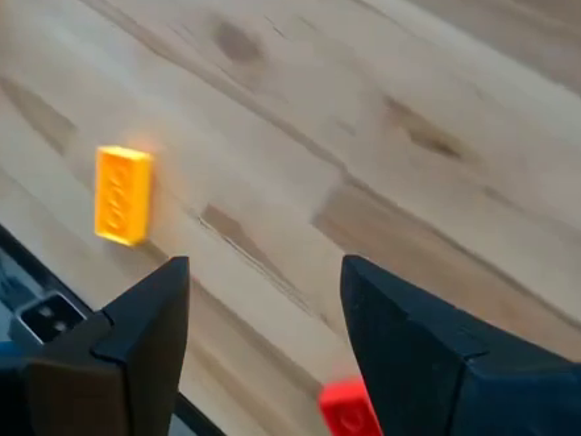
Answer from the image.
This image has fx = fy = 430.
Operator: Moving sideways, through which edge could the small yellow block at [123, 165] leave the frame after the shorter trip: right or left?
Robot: Left.
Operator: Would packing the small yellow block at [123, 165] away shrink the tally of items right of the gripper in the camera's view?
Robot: No.
